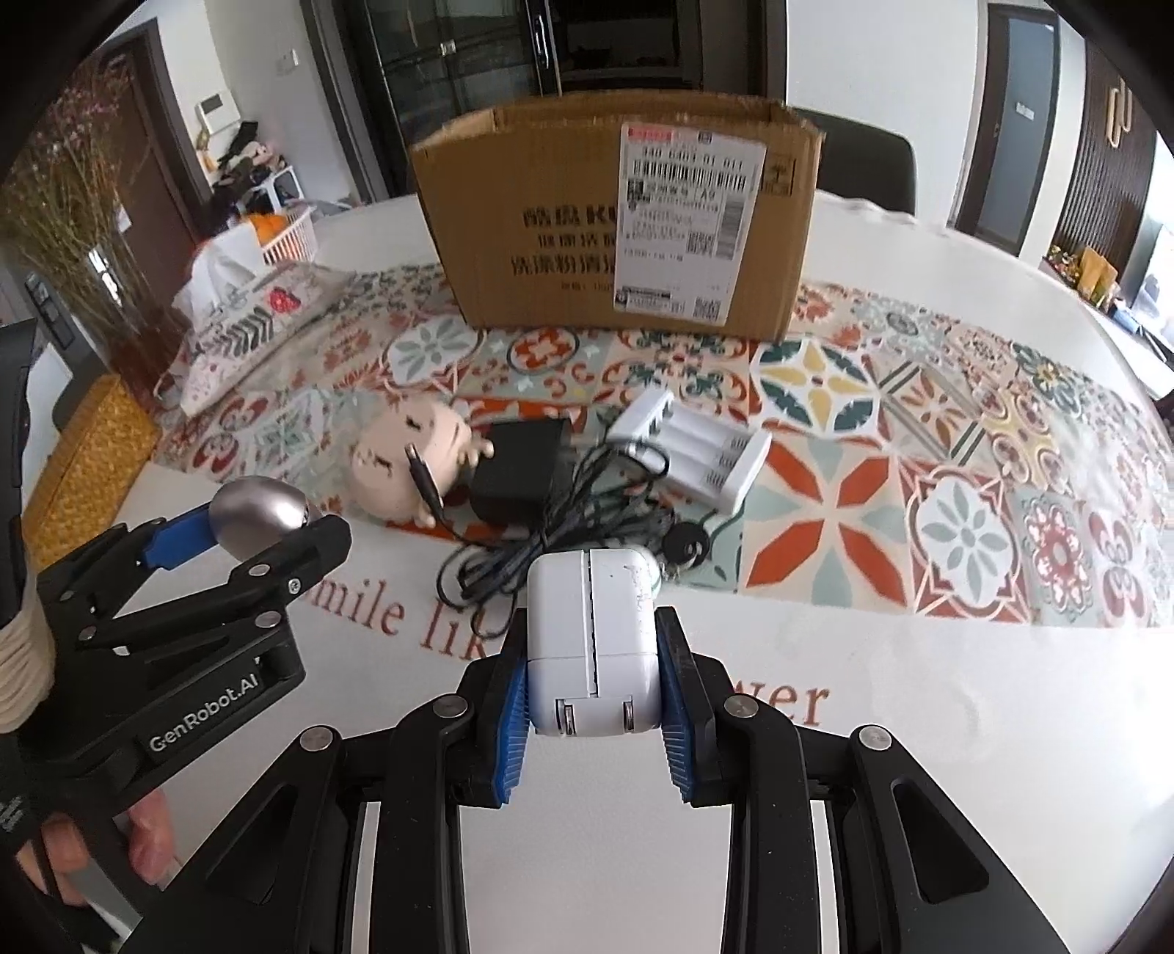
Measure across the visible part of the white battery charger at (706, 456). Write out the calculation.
Real size ≈ 7.6 cm
Edge pixels: (619, 417), (755, 478)
Size in pixels = √((755 − 619)² + (478 − 417)²) = 149 px
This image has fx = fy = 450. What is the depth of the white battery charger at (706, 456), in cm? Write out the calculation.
Distance = focal length × real size / size in pixels = 450 × 7.6 / 149 = 23.0 cm
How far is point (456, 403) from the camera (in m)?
0.28
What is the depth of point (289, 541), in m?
0.12
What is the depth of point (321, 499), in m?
0.25
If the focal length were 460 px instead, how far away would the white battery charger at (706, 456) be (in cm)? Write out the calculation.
Distance = focal length × real size / size in pixels = 460 × 7.6 / 149 = 23.5 cm
